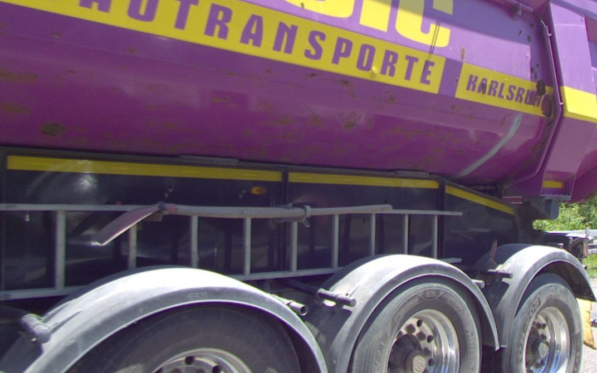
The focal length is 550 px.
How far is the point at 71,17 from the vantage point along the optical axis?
6.47ft

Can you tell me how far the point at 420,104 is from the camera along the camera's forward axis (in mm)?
3083

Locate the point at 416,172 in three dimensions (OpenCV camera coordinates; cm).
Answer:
(76, -9, 347)

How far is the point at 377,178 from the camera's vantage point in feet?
10.9

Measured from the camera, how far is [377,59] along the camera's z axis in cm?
278

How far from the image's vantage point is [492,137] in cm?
362

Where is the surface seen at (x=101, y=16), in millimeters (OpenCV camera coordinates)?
(-677, -567, 2020)

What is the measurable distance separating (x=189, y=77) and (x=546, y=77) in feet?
8.20

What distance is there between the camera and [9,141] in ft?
7.19

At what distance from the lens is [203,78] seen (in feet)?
7.77

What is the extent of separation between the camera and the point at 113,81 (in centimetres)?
219

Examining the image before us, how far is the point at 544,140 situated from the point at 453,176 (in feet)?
2.49

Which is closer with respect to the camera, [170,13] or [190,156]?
[170,13]

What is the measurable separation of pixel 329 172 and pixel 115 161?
1.18m

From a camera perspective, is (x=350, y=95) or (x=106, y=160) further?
(x=350, y=95)

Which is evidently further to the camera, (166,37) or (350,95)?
(350,95)

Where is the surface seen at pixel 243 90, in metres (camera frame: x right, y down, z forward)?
(-0.23, -0.40, 2.48)

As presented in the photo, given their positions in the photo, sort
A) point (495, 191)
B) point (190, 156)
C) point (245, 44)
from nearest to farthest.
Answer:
point (245, 44), point (190, 156), point (495, 191)

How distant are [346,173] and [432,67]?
752 millimetres

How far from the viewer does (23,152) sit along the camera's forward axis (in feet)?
7.30

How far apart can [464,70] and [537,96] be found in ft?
2.58

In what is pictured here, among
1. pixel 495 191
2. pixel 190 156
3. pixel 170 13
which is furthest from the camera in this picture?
pixel 495 191

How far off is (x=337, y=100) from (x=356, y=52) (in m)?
0.24
